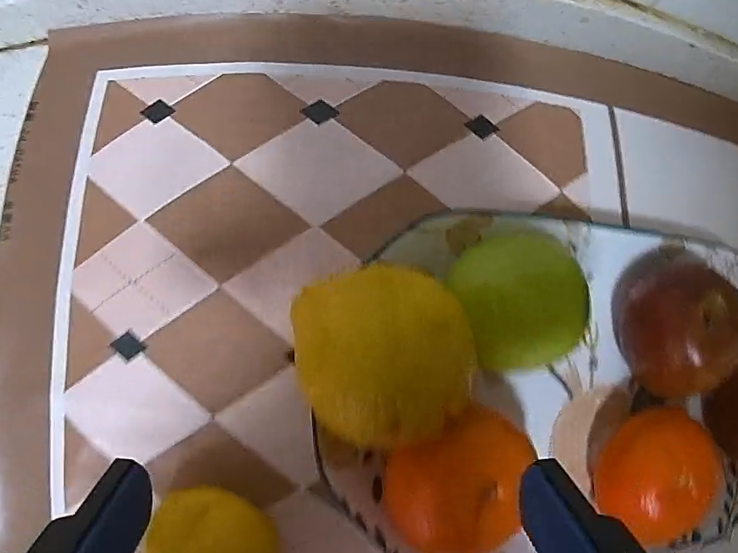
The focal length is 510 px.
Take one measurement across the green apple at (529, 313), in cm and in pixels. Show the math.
True size ≈ 5.3 cm
Endpoints: (497, 234), (549, 363)
Size in pixels = √((549 − 497)² + (363 − 234)²) = 139 px
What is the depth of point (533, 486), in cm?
10.5
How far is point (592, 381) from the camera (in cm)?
22.4
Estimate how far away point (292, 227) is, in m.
0.233
